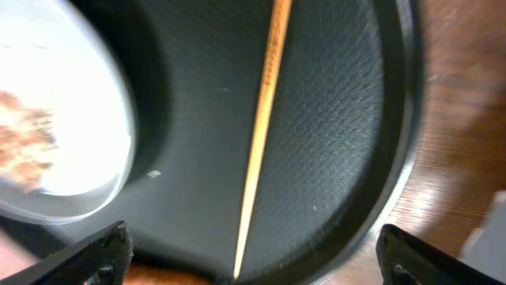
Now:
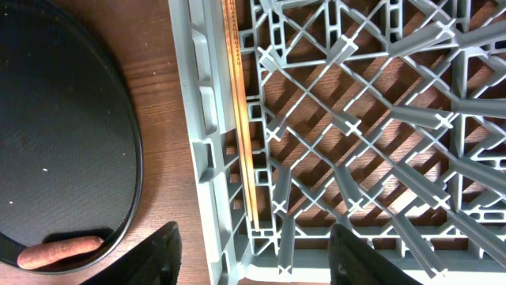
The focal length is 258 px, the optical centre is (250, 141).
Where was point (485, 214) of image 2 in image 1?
out of view
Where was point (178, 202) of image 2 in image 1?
[355, 265]
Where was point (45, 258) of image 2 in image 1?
out of view
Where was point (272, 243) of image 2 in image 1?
out of view
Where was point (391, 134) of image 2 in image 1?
out of view
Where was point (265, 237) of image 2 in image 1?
out of view
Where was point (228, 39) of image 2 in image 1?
out of view
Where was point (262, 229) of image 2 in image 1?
out of view
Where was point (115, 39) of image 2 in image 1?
out of view
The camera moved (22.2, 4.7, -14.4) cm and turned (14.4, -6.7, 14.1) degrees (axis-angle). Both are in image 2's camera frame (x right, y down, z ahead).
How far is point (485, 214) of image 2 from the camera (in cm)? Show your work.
Match in image 1: out of view, so can't triangulate
Estimated depth ≈ 23.7 cm
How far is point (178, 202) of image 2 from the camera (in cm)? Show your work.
Match in image 1: (355, 265)
Lens distortion: small
Without the rotation = (355, 265) rotated by (-14.4, 6.7, -14.1) degrees = (457, 327)
Disparity in x = 457 - 178 = 279 px
Pixels from centre = 457 - 250 = 207 px
Depth = (focal length × move right - pixels from centre × move ahead) / disparity = (258 × 22.2 - 207 × (-14.4)) / 279 = (5727.6 - (-2980.8)) / 279 = 8708.4 / 279 = 31.2 cm
